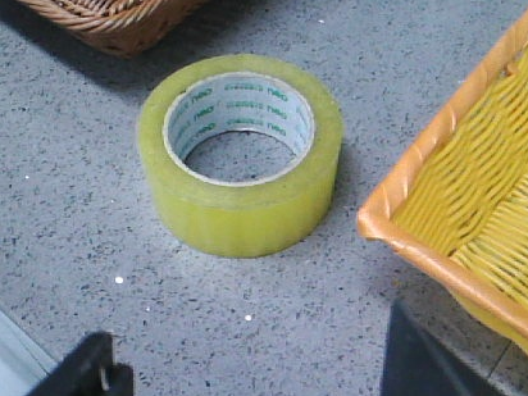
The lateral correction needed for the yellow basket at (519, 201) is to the right.
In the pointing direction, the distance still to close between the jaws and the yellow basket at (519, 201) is 22.9 cm.
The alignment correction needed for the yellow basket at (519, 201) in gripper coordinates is 14.8 cm right and 5.2 cm down.
